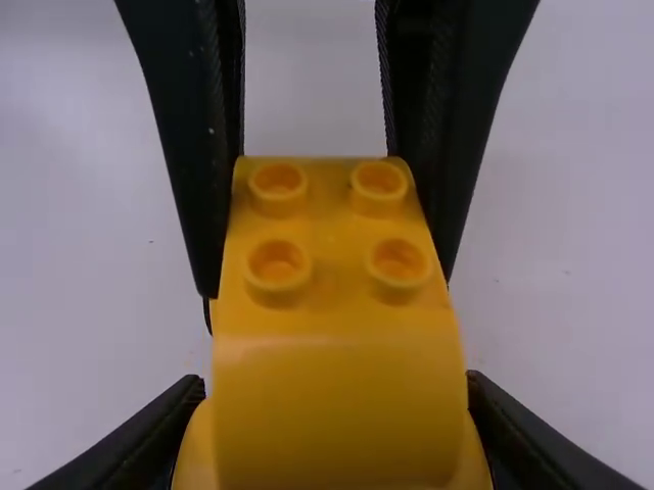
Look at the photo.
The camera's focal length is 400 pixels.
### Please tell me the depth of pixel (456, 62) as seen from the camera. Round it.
2 inches

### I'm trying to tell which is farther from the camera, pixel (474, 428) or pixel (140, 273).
Pixel (140, 273)

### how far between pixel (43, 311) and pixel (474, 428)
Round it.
5 inches

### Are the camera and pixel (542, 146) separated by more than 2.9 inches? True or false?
True

